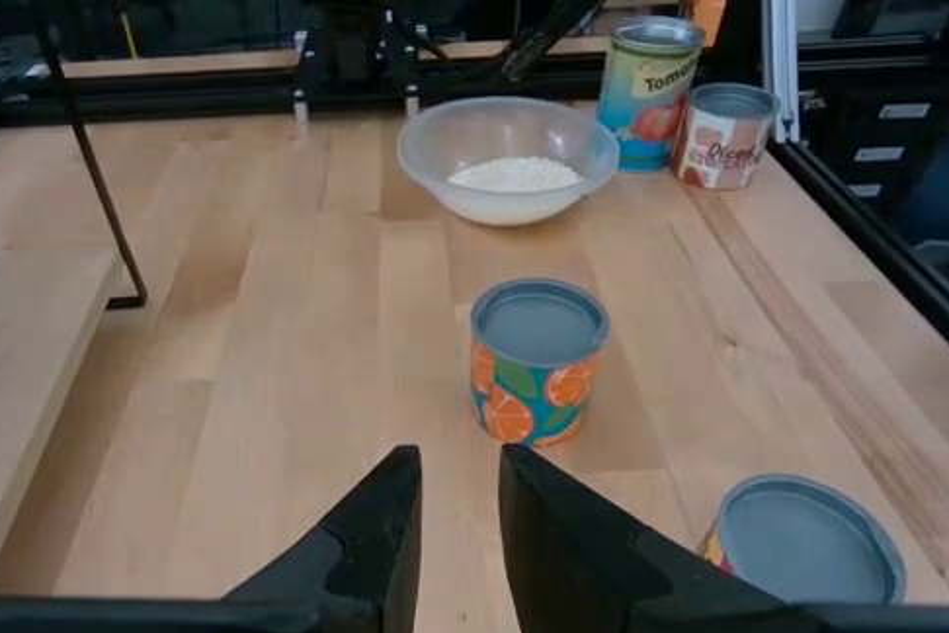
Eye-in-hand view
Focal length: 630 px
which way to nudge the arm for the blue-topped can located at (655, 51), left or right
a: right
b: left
a
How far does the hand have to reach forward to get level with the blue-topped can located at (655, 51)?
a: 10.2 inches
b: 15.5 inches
b
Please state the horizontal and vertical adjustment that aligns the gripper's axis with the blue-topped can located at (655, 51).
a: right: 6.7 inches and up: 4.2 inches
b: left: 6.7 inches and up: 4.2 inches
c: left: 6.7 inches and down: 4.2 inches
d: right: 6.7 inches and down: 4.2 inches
a
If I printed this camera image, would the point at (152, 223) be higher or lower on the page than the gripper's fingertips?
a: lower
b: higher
b
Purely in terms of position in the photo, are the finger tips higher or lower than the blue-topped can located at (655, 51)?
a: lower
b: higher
a
